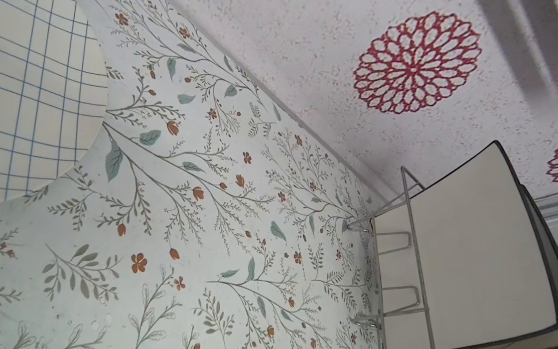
- Which is the more faraway one, the point at (x=81, y=333) or the point at (x=130, y=252)?
- the point at (x=130, y=252)
- Which is the more faraway one, the point at (x=551, y=198) or the point at (x=123, y=287)?
- the point at (x=551, y=198)
- Which is the more faraway one, the point at (x=61, y=263) or the point at (x=55, y=28)?
- the point at (x=55, y=28)
- How far is the point at (x=130, y=252) to the point at (x=55, y=28) (cm)?
- around 20.7 cm
- What is the distance between the camera and the point at (x=142, y=328) (cm)?
- around 25.6 cm
- Compute the norm of the vector from the point at (x=61, y=263) to the point at (x=142, y=328). Answer in cm.
- around 8.3 cm
